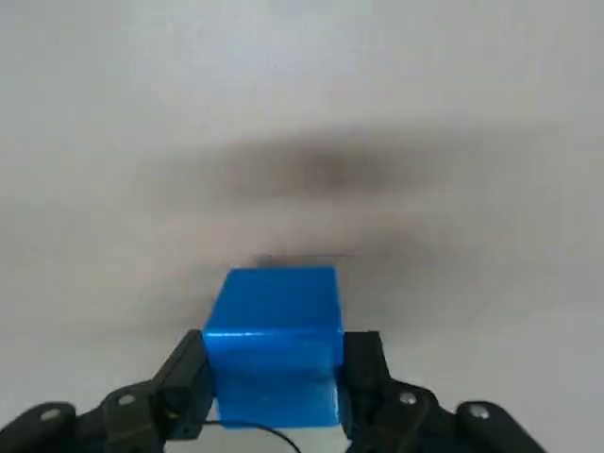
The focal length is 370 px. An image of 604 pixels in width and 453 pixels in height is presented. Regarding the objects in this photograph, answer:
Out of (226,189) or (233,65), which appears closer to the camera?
(233,65)

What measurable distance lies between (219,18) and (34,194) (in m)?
0.13

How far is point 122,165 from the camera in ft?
0.60

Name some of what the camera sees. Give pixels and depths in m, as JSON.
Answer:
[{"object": "blue cube", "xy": [273, 326], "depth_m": 0.123}]

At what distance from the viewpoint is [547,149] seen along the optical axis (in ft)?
0.58

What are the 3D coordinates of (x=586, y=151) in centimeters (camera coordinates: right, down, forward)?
(13.8, -3.9, 17.8)

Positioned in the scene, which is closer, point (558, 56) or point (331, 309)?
point (331, 309)

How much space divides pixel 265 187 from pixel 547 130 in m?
0.14

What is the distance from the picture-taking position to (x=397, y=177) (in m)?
0.18

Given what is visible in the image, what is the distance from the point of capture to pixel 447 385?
235mm

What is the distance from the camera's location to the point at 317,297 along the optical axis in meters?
0.14

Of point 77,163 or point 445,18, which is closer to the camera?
point 445,18

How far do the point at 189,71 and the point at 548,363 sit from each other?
266 millimetres

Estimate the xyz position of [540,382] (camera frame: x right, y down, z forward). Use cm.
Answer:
(15.2, 9.8, 23.3)

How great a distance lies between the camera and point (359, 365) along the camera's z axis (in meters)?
0.12

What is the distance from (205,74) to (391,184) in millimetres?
104

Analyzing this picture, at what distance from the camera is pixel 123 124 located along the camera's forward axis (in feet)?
0.58

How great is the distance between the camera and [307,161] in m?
0.18
